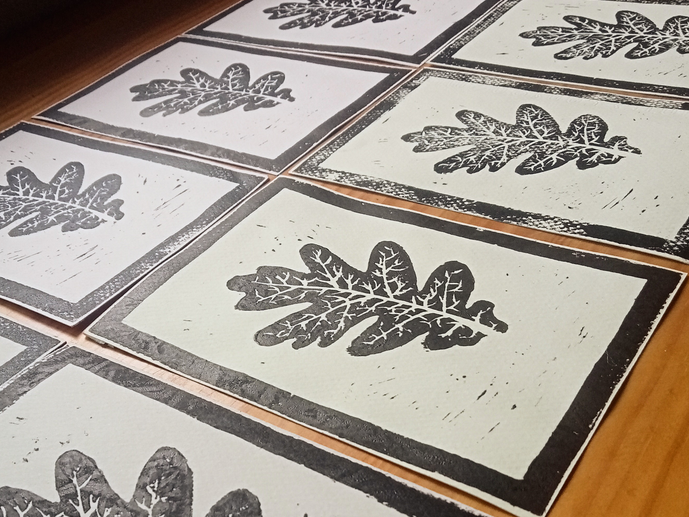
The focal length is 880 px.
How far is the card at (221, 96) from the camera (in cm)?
57.2
